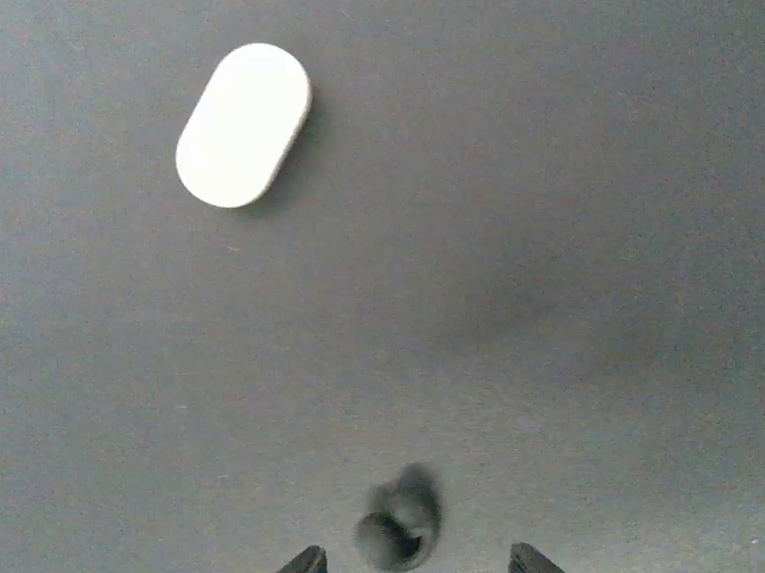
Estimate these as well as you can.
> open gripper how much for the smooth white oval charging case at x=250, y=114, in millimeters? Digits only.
41
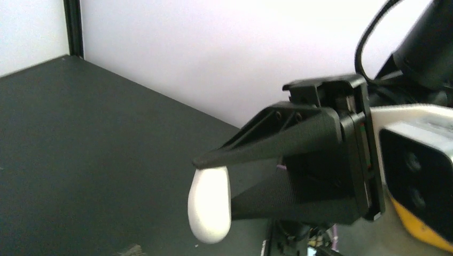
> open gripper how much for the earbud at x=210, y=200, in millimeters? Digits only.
26
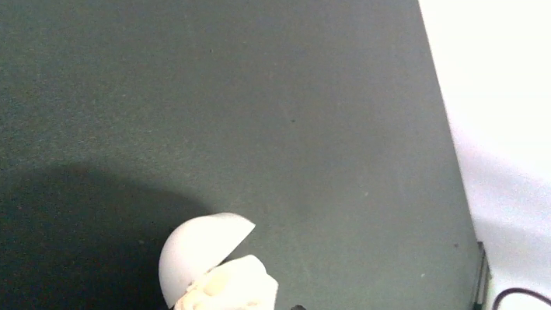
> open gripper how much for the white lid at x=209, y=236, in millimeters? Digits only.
18
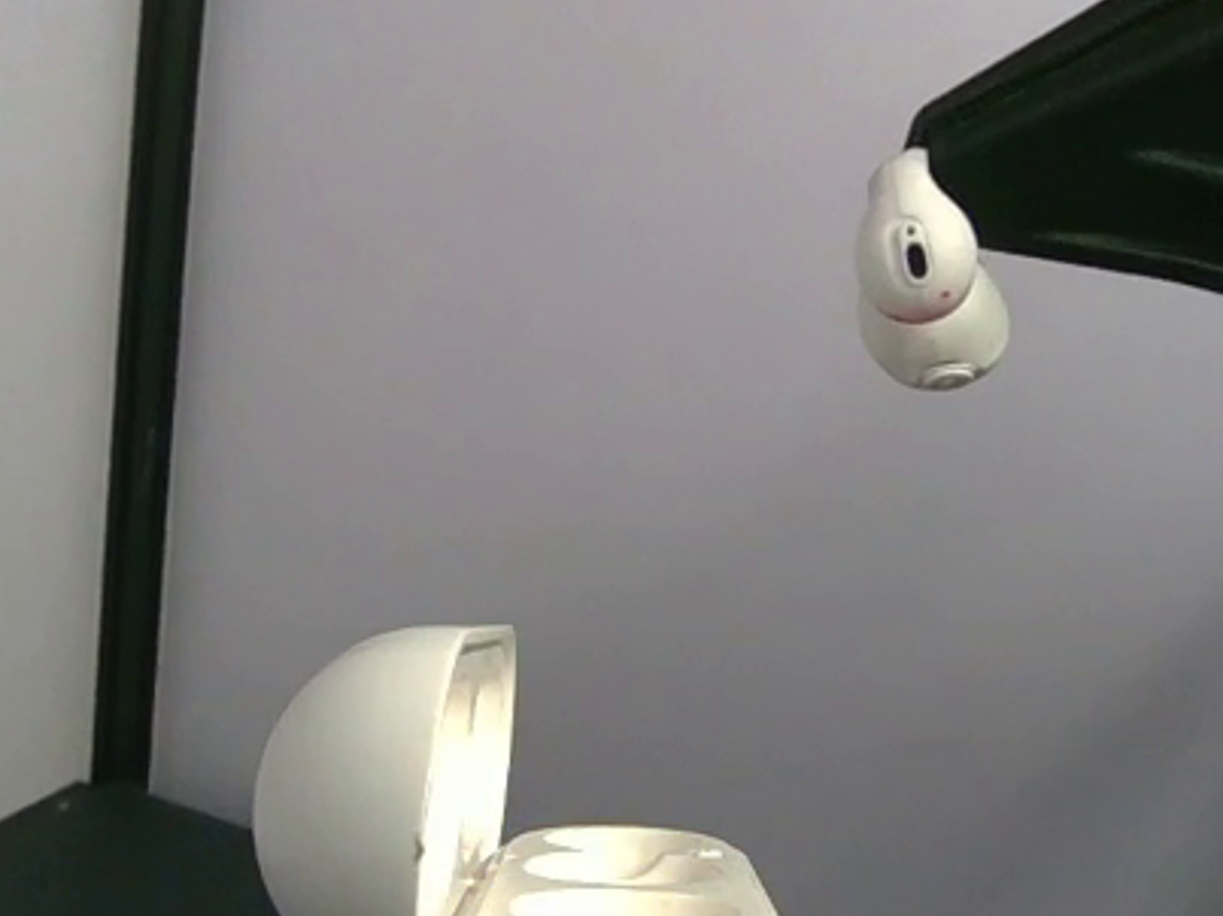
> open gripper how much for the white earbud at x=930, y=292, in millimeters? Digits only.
13
